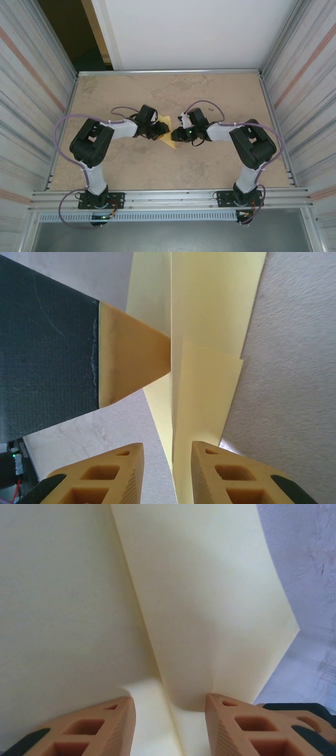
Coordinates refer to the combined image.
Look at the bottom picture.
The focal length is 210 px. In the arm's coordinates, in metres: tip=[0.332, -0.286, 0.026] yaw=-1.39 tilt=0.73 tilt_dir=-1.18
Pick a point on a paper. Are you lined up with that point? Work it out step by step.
Paper: pixel (210, 598)
Spot straight below the gripper: (153, 692)
Error right in the image ≈ 0.038 m
Error up in the image ≈ 0.043 m
Image right, in the arm's axes = (cos(yaw), sin(yaw)) = (cos(-1.39), sin(-1.39)) = (0.180, -0.984)
Image up, in the arm's axes = (-sin(yaw), cos(yaw)) = (0.984, 0.180)
Move = error right · image right + error up · image up = 0.038 · (0.180, -0.984) + 0.043 · (0.984, 0.180) = (0.049, -0.030) m
Target = tip + move = (0.332, -0.286) + (0.049, -0.030) = (0.381, -0.316) m
Distance to move = √(0.049² + (-0.030)²) = 0.057 m
Lined up (within 0.02 m)? 0.057 ≥ 0.02, so no
